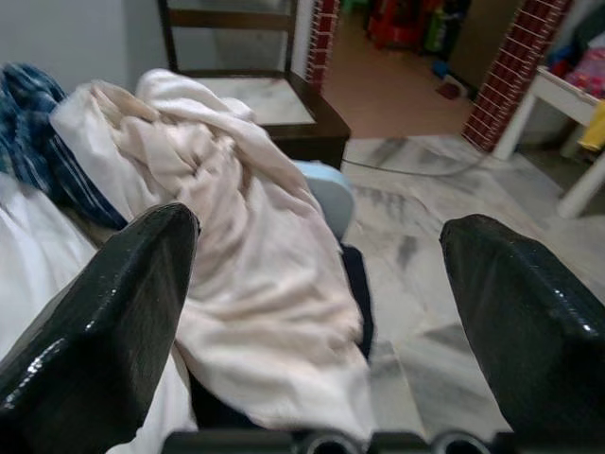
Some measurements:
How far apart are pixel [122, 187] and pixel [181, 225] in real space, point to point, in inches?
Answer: approximately 6.8 inches
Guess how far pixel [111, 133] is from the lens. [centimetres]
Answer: approximately 24.3 centimetres
